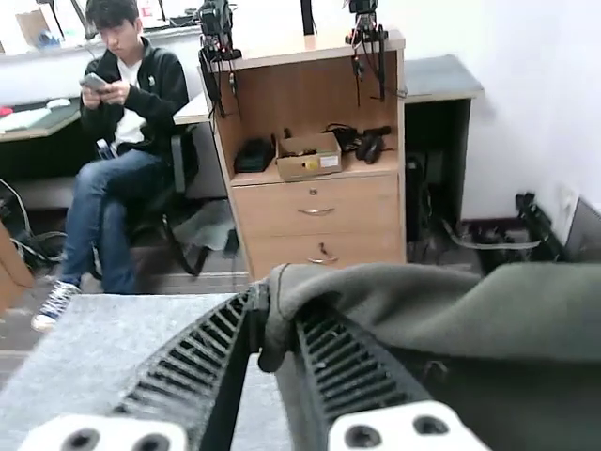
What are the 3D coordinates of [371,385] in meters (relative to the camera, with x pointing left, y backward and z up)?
(-0.017, -0.089, -0.034)

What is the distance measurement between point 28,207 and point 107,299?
1.947 metres

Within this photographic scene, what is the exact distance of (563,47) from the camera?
1246mm

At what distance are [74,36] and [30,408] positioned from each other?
6.203 ft

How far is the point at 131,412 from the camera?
8.2 centimetres

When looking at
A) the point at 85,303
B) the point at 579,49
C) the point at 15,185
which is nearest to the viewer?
the point at 85,303

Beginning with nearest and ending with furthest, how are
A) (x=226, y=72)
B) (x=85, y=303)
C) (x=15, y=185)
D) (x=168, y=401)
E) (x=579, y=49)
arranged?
(x=168, y=401), (x=85, y=303), (x=579, y=49), (x=226, y=72), (x=15, y=185)

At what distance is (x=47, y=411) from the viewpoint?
1.996ft

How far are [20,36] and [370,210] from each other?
187.9cm

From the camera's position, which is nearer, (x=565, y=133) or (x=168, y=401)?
(x=168, y=401)

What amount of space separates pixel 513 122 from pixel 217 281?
1.298m

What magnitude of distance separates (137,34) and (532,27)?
4.420 ft

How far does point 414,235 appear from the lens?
5.827 ft

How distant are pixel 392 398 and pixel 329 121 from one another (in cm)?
160.7

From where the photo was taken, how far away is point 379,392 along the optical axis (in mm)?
87

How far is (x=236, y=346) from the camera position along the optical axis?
10.6cm

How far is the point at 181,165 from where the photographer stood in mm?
1746

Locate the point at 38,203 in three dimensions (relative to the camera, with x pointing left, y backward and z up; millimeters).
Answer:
(1396, -2383, 100)

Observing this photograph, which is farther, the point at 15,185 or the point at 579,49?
the point at 15,185

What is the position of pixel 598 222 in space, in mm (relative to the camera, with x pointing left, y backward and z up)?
(-904, -1251, -2)

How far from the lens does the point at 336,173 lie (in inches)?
57.50

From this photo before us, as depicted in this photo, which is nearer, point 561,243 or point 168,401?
point 168,401

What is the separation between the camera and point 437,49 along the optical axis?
1650 millimetres
